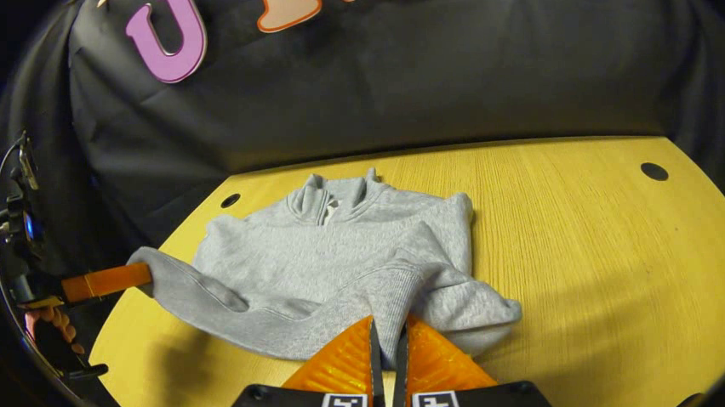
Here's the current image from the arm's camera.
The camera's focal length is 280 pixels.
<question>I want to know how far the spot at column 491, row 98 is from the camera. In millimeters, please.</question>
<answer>I'd estimate 377 mm.</answer>
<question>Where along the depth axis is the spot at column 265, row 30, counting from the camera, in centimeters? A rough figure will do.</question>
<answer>38 cm, roughly.</answer>
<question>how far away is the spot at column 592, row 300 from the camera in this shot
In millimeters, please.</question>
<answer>Maybe 167 mm.</answer>
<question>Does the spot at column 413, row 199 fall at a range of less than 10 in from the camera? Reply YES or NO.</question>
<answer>NO</answer>
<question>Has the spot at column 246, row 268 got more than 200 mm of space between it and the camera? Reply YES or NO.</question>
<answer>YES</answer>
